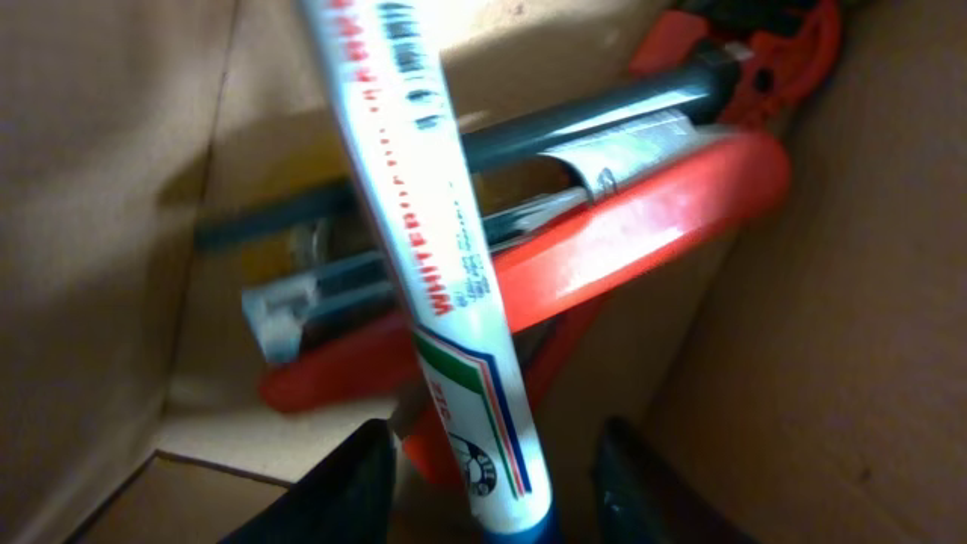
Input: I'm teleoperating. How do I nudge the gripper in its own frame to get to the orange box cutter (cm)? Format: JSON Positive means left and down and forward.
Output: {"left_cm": -4.6, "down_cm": -4.6, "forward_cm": 2.1}
